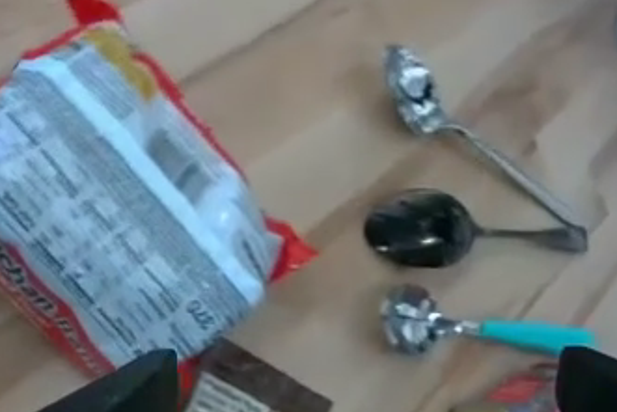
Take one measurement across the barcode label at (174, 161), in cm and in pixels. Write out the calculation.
Physical size: about 2.9 cm
Opposite edges: (150, 137), (205, 192)
Size in pixels = sqrt((205 - 150)^2 + (192 - 137)^2) = 78 px
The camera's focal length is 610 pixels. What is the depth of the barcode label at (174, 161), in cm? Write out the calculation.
Distance = focal length * physical size / size in pixels = 610 * 2.9 / 78 = 22.7 cm
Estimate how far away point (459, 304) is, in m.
0.362
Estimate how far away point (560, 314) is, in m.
0.416
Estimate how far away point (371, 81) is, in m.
0.344
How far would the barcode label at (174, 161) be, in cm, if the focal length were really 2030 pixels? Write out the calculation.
Distance = focal length * physical size / size in pixels = 2030 * 2.9 / 78 = 75.5 cm
